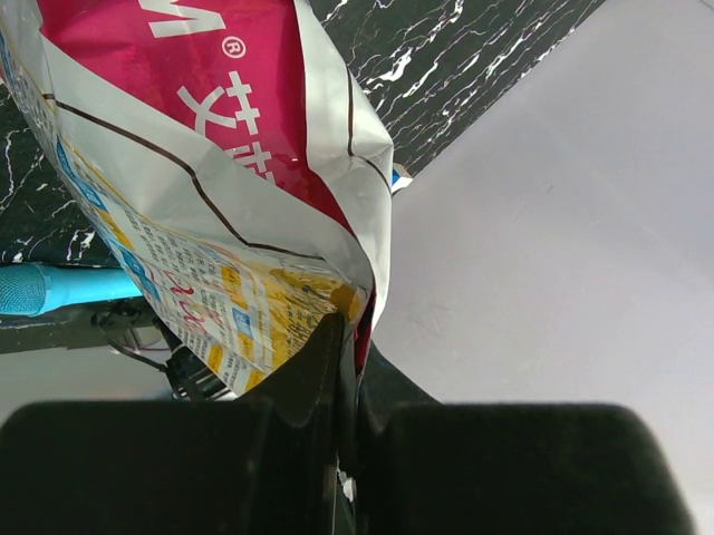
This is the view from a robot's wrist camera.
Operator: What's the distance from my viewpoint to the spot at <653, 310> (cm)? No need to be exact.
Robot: 60
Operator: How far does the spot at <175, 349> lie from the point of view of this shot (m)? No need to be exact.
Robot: 0.58
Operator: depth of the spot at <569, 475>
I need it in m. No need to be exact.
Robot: 0.03
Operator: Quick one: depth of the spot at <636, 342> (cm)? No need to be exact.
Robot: 61
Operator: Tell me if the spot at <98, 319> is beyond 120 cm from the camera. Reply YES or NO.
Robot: NO
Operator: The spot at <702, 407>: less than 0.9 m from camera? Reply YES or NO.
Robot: YES
